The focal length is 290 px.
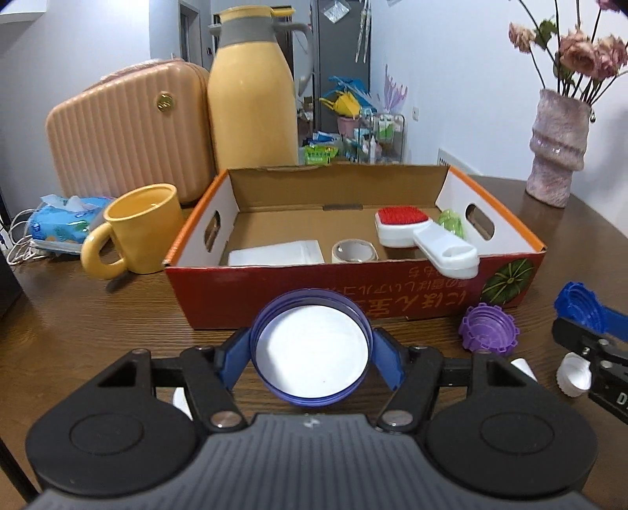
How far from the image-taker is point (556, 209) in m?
0.450

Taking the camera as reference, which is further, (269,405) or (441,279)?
(441,279)

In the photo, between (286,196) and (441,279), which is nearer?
(441,279)

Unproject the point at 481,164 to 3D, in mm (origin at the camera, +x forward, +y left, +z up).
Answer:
(1039, -705, 409)

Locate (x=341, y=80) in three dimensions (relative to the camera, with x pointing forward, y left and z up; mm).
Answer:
(2260, -252, 1619)

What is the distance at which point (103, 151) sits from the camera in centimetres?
35.7

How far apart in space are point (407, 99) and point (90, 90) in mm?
1883

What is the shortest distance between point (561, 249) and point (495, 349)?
0.968ft

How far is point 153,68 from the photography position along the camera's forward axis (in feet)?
1.017

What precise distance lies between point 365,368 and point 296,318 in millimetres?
48

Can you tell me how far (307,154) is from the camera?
8.593 feet

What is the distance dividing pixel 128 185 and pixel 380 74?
246.4cm

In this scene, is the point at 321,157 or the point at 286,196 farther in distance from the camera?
the point at 321,157

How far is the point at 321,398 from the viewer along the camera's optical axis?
0.130 meters

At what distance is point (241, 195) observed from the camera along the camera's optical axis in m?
0.401

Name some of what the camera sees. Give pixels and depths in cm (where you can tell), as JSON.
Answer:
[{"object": "yellow mug", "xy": [137, 232], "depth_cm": 27.4}, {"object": "red-and-white brush", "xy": [415, 232]}, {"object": "white packet", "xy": [274, 253], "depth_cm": 25.1}, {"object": "purple-rimmed lid", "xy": [311, 348], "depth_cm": 14.9}, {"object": "purple ridged cap", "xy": [489, 329], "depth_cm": 20.5}, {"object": "tape roll", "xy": [353, 251], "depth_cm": 29.6}]

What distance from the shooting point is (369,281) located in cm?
20.8

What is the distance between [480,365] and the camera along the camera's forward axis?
0.265 feet
